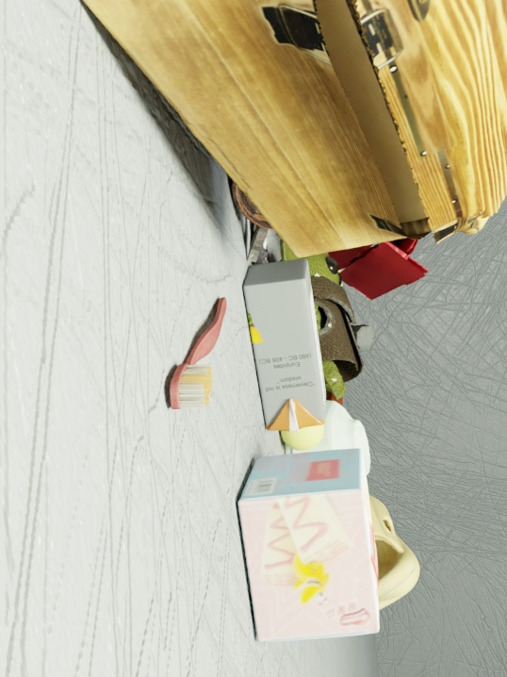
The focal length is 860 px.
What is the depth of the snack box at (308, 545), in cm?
56.6
